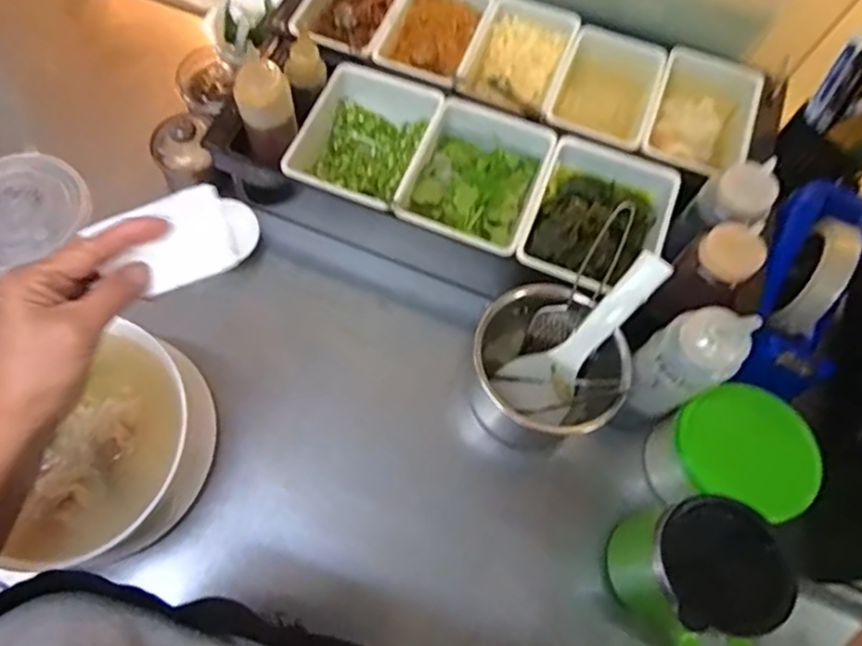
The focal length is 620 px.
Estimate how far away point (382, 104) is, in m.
0.562
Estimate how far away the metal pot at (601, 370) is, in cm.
50.3
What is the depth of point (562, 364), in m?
0.484
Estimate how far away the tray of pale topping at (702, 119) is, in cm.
60.7
